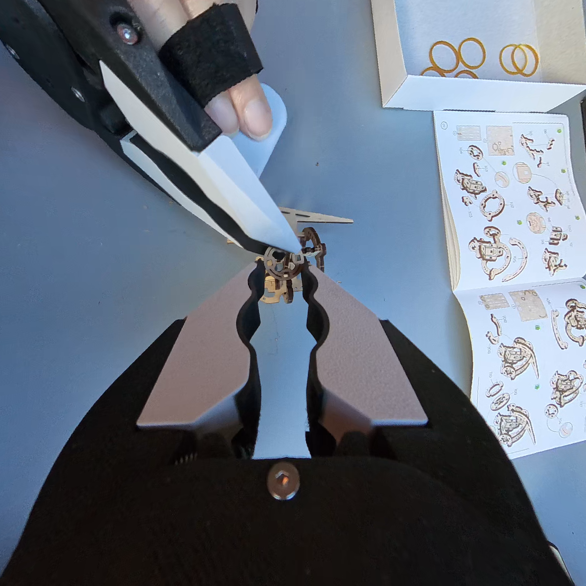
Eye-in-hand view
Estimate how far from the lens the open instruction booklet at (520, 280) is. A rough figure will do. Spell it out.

twenty-five centimetres

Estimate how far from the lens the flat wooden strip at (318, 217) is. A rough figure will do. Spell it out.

nineteen centimetres

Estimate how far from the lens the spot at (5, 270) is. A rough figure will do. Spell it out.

seventeen centimetres

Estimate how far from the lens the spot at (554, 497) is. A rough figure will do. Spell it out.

twenty-five centimetres

